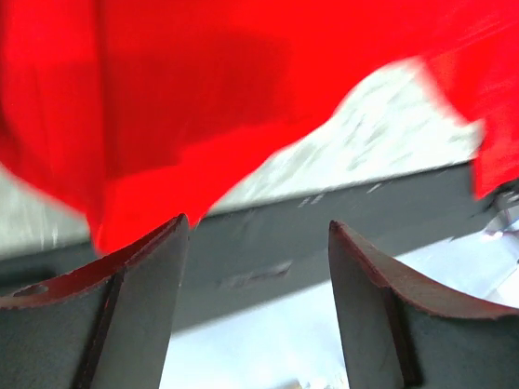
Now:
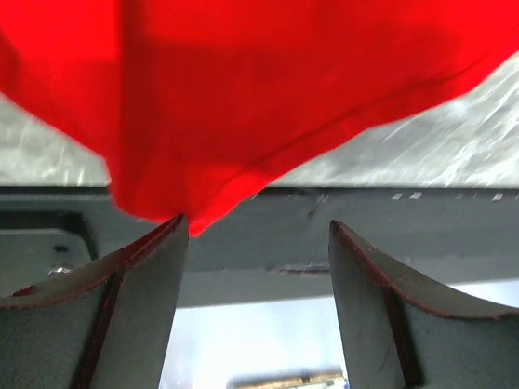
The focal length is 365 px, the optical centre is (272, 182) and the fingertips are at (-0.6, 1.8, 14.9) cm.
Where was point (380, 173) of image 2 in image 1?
[289, 186]
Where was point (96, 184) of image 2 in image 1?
[68, 243]
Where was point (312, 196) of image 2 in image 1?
[243, 214]
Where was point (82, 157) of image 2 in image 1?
[56, 216]
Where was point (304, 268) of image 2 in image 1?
[247, 277]
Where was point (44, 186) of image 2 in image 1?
[21, 251]
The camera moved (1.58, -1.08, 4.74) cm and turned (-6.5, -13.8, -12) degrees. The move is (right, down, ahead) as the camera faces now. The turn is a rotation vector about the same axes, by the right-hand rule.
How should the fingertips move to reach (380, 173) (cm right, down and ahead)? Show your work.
In image 1: (289, 186)
Lens distortion: small
With the camera's turn undone = (289, 186) rotated by (6.5, 13.8, 12) degrees = (383, 157)
Shift in y = 157 - 173 = -16 px
Pixels from centre = 157 - 182 = -25 px
Depth = (focal length * move down - pixels from centre * move ahead) / shift = (365 * (-1.08) - (-25) * 4.74) / (-16) = (-394.2 - (-118.5)) / (-16) = -275.7 / (-16) = 17.2 cm
Right of the camera = (x - centre x) * depth / focal length = (380 - 272) * 17.2 / 365 = 5.1 cm
Down from the camera = (y - centre y) * depth / focal length = (173 - 182) * 17.2 / 365 = -0.4 cm
Offset = (right, down, depth) - fingertips = (5.1, -0.4, 17.2) - (-0.6, 1.8, 14.9) = (5.7, -2.2, 2.3) cm
Would closing now pinch that exact spot? no
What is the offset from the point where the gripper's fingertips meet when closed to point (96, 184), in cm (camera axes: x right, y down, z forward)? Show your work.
In image 1: (68, 243)
Lens distortion: small
With the camera's turn undone = (68, 243) rotated by (6.5, 13.8, 12) degrees = (169, 167)
Shift in x = 169 - 96 = 73 px
Pixels from centre = 169 - 272 = -103 px
Depth = (focal length * move right - pixels from centre * move ahead) / shift = (365 * 1.58 - (-103) * 4.74) / 73 = (576.7 - (-488.22)) / 73 = 1064.92 / 73 = 14.6 cm
Right of the camera = (x - centre x) * depth / focal length = (96 - 272) * 14.6 / 365 = -7.0 cm
Down from the camera = (y - centre y) * depth / focal length = (184 - 182) * 14.6 / 365 = 0.1 cm
Offset = (right, down, depth) - fingertips = (-7.0, 0.1, 14.6) - (-0.6, 1.8, 14.9) = (-6.4, -1.7, -0.3) cm
Would closing now pinch that exact spot? no
